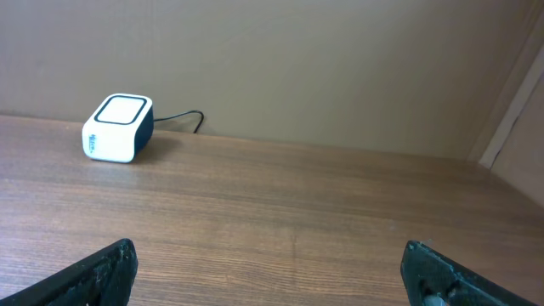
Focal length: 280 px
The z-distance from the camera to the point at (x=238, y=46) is 56 centimeters.
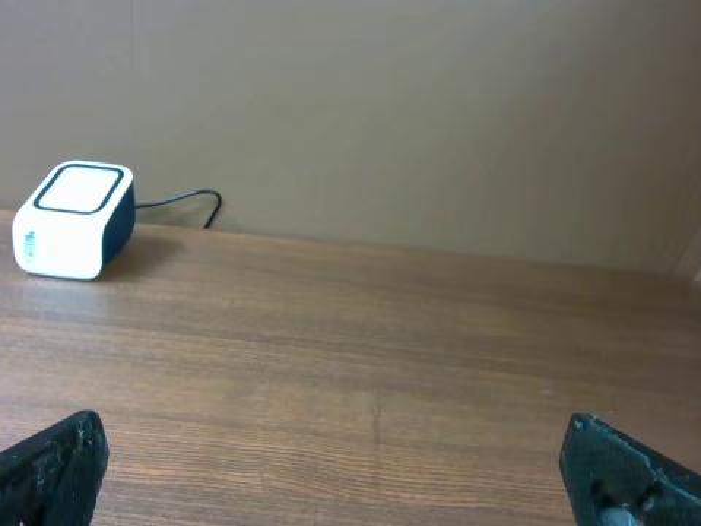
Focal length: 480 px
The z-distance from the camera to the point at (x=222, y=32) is 53 centimeters.
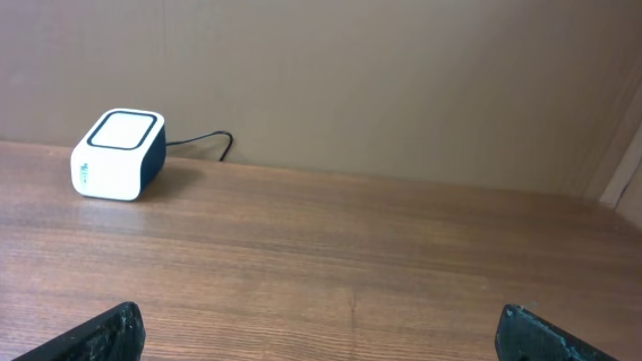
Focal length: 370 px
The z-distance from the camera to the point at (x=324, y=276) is 39 centimeters.
